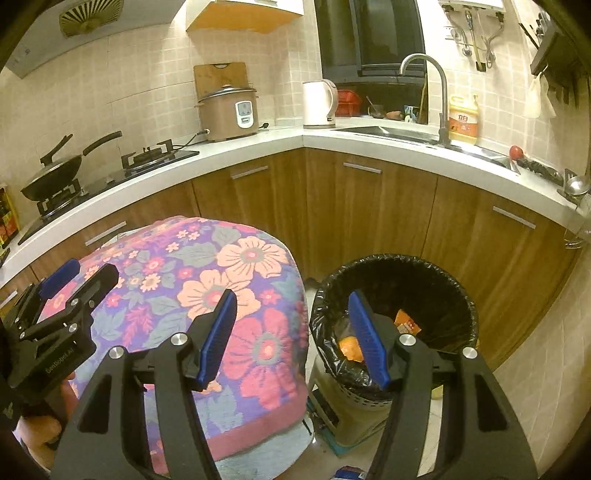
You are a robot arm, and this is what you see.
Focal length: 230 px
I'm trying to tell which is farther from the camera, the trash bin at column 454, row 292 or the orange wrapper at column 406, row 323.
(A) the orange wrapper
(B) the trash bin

A

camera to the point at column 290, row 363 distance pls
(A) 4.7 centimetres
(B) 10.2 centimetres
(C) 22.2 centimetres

C

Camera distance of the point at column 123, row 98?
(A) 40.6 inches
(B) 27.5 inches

B

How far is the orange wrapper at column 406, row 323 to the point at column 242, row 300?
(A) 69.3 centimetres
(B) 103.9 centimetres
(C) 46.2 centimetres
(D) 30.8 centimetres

D

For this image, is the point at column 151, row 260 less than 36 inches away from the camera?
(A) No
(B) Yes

B

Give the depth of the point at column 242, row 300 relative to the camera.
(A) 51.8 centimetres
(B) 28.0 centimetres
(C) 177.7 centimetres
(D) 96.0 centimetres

B

